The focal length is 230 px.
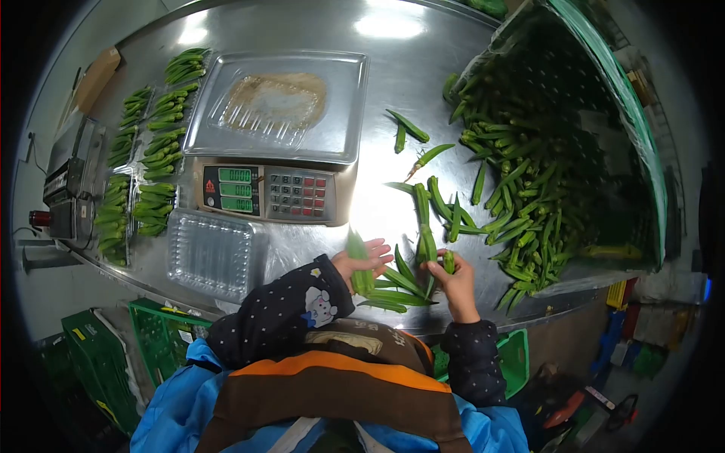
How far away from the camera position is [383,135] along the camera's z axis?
489 millimetres

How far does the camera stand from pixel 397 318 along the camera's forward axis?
1.531 ft

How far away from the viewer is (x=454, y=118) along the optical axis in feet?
1.631

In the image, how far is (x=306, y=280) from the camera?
0.303 m

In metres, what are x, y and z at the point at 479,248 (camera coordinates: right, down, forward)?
(0.275, 0.064, 0.508)

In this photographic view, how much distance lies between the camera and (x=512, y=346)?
0.751m

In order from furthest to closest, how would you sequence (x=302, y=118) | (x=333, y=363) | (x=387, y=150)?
(x=387, y=150), (x=302, y=118), (x=333, y=363)

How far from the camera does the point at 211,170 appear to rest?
0.374m

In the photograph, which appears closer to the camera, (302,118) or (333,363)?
(333,363)

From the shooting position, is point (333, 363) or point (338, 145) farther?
point (338, 145)

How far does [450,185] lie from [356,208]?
0.223 m

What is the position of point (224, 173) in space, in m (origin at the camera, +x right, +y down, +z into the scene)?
(-0.268, -0.093, 0.380)

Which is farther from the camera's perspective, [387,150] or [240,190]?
[387,150]

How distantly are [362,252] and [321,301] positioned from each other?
116 mm

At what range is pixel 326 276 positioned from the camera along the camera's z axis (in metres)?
0.314

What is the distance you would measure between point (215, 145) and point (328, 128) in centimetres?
21.3

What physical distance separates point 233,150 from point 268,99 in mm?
114

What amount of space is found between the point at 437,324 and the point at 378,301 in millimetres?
155

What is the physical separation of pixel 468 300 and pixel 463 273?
4.7 cm

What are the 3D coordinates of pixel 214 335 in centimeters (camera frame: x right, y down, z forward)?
(-19.4, 14.7, 22.8)

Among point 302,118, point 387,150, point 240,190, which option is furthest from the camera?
point 387,150

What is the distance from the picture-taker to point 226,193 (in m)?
0.399

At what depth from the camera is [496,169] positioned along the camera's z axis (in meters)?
0.517
